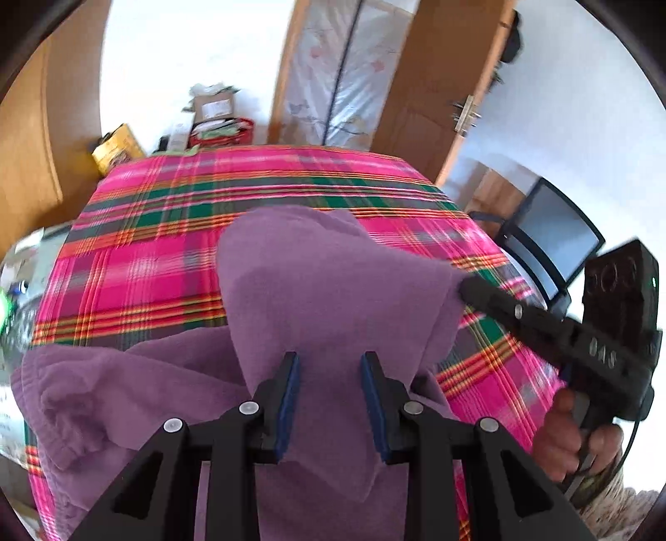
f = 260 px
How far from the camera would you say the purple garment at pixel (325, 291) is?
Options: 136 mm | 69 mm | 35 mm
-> 136 mm
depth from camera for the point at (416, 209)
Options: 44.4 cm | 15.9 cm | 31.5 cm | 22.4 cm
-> 44.4 cm
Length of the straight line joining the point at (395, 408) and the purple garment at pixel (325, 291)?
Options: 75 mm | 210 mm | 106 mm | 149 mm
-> 75 mm
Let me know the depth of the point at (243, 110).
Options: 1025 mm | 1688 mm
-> 1025 mm
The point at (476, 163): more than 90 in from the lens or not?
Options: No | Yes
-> No
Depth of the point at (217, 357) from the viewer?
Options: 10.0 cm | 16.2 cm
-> 16.2 cm
